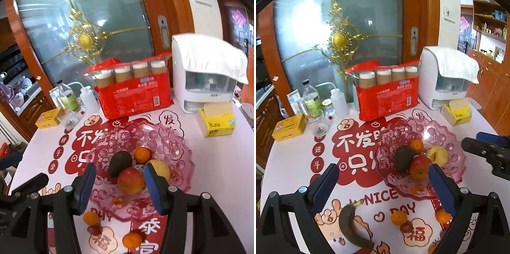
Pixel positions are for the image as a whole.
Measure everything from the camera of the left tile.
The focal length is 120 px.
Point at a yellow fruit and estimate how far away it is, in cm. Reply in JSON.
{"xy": [160, 168], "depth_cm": 24.6}
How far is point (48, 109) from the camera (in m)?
1.489
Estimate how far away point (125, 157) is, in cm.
30.4
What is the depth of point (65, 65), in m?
0.506
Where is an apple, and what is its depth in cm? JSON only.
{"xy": [131, 180], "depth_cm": 25.5}
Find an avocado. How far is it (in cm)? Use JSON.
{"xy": [120, 163], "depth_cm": 29.7}
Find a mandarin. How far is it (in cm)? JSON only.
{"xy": [141, 155], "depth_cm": 31.5}
